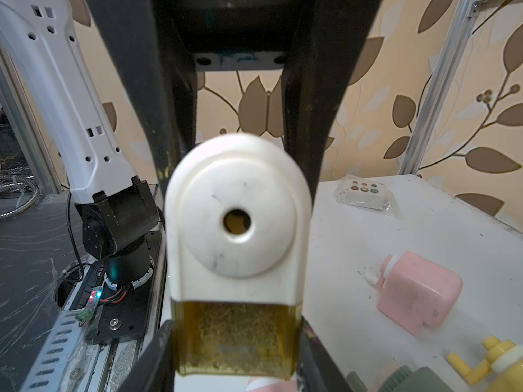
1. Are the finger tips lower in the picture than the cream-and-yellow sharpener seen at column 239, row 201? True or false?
true
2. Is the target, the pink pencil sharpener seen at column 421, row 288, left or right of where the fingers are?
right
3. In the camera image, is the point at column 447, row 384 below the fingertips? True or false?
true
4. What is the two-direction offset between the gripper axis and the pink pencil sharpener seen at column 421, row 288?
right 21.5 cm and down 11.7 cm
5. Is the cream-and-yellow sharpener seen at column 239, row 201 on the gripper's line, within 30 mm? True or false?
false
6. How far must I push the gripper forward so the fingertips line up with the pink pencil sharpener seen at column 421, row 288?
14.2 cm
